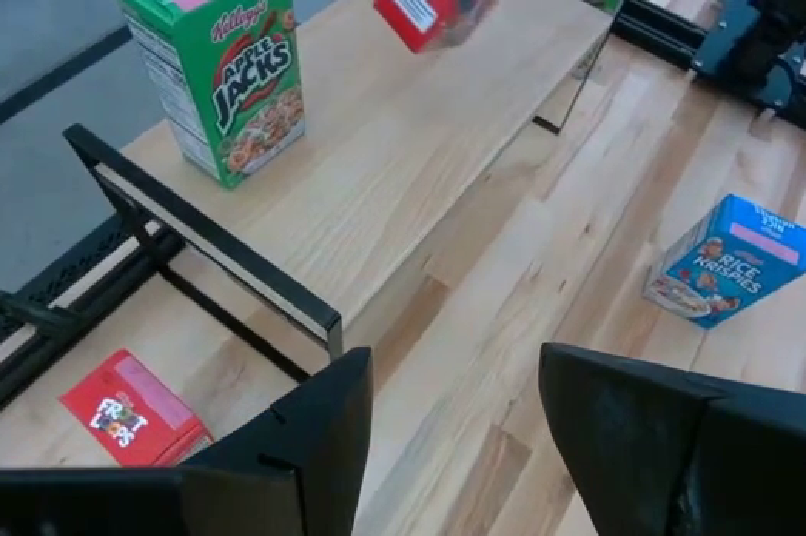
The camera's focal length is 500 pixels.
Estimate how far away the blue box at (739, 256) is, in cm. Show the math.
Actual size ≈ 12.4 cm
Edge pixels: (678, 314), (782, 218)
Size in the image = √((782 − 678)² + (314 − 218)²) = 142 px
Depth = focal length × actual size ÷ size in the image = 500 × 12.4 ÷ 142 = 43.7 cm
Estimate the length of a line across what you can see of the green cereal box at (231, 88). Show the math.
Actual size ≈ 8.1 cm
Edge pixels: (158, 95), (300, 83)
Size in the image = √((300 − 158)² + (95 − 83)²) = 143 px
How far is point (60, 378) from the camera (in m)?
0.394
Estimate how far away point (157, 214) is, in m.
0.289
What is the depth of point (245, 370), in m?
0.416
